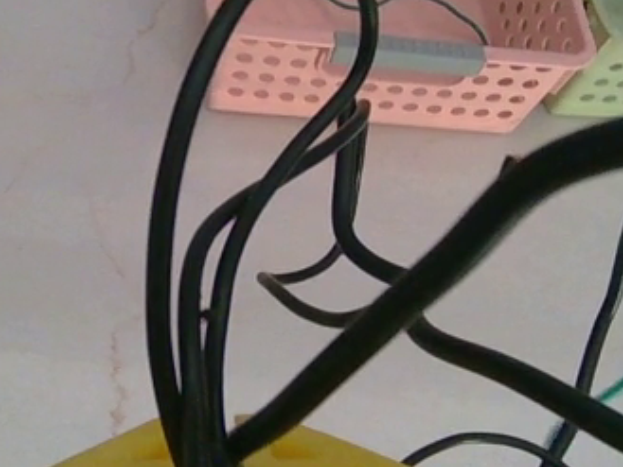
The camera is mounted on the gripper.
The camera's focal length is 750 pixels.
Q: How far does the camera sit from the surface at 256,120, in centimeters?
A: It's roughly 43.9 centimeters from the lens.
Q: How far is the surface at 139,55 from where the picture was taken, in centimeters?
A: Roughly 44.2 centimeters.
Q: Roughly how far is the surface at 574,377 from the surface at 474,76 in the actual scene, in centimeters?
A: About 16.3 centimeters.
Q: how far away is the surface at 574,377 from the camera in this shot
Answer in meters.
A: About 0.408 meters from the camera.
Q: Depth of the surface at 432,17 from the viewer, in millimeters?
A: It's roughly 504 millimeters from the lens.
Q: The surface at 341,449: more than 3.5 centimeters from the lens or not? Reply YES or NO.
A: YES
